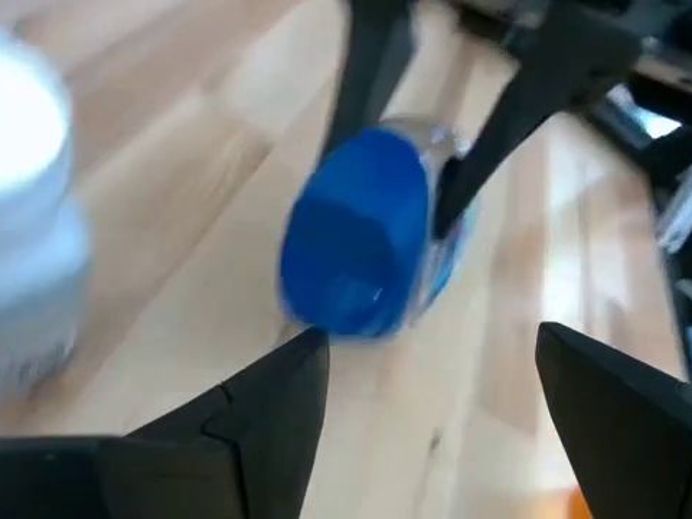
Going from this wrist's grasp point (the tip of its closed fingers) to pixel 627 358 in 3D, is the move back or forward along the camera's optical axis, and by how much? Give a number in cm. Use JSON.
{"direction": "back", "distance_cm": 2.8}

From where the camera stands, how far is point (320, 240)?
5.06 inches

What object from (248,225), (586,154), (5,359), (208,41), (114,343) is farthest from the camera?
(586,154)

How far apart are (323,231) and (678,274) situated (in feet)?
1.354

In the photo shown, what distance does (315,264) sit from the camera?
0.130 meters

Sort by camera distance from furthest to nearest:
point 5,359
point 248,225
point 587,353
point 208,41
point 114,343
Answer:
point 208,41
point 248,225
point 114,343
point 5,359
point 587,353

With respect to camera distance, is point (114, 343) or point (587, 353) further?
point (114, 343)

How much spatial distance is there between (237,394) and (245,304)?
11.1 centimetres

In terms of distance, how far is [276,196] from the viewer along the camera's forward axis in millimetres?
216

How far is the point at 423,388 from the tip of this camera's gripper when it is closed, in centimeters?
10.0

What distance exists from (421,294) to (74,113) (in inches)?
5.93

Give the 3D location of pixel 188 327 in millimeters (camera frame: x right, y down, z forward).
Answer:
(-54, 24, 167)

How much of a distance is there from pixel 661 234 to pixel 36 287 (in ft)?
1.593

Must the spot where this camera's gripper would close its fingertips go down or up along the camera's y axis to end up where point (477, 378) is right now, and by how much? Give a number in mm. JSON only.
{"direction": "down", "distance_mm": 37}

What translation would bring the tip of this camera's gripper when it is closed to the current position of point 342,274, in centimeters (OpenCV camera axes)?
(-2.1, -1.6, 2.1)

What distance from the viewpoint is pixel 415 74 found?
0.337 metres

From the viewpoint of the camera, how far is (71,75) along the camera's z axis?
0.197 m

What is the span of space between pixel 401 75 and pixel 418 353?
117 mm

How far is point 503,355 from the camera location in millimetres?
234

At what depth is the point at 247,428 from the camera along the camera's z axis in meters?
0.063

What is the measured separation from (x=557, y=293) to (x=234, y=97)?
0.723 feet

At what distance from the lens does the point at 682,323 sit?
35.5 cm

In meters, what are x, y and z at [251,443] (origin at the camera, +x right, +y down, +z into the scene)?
(-0.013, 0.025, 0.064)

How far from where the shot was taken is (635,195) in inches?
17.38

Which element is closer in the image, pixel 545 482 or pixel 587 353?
pixel 587 353

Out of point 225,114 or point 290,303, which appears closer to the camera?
point 290,303

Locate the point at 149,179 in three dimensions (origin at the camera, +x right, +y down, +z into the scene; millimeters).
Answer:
(-76, -31, 189)
